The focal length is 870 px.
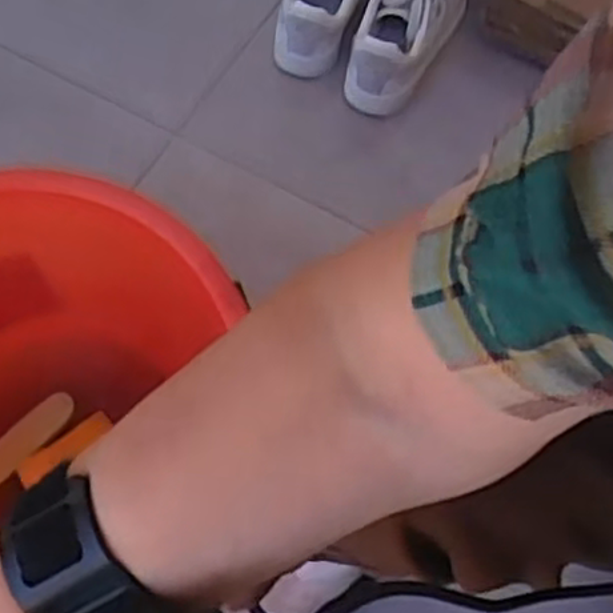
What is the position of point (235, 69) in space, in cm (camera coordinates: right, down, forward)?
(-8.4, -27.6, 100.1)

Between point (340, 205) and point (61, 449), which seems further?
point (340, 205)

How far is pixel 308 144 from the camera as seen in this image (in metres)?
0.959

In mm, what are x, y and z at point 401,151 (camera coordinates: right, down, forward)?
(103, -173, 974)

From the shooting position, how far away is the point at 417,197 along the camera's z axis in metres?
0.961

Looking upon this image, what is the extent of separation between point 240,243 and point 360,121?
0.192 m

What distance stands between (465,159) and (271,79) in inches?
9.31

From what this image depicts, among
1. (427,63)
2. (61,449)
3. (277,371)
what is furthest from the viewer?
(427,63)

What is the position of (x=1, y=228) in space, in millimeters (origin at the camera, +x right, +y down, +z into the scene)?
(-219, -56, 604)

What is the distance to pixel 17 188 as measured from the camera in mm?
572

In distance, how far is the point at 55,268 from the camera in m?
0.671

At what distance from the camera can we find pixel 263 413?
10.70 inches

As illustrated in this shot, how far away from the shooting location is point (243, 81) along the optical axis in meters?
0.992

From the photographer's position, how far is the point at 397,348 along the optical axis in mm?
269

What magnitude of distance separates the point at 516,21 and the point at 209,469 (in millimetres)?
826

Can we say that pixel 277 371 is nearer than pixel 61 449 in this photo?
Yes

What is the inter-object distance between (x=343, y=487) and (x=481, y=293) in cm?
8.7

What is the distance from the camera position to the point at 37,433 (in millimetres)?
730

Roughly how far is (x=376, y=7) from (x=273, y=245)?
0.282m

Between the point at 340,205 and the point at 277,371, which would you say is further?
the point at 340,205

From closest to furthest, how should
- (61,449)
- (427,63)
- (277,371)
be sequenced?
(277,371) → (61,449) → (427,63)

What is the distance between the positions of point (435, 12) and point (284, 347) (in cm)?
73.8

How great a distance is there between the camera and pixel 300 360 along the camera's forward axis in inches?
10.71
